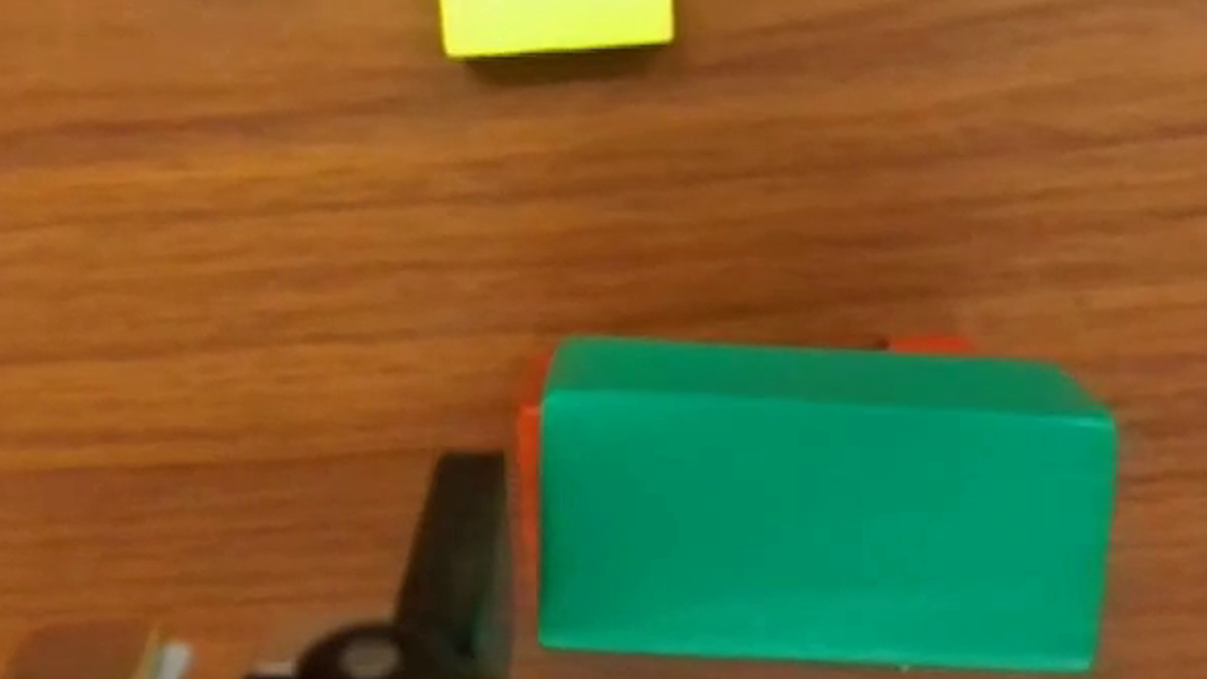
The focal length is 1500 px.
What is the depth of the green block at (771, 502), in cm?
15.9
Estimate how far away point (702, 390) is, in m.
0.16
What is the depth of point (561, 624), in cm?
16.2
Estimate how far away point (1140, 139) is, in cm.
20.8
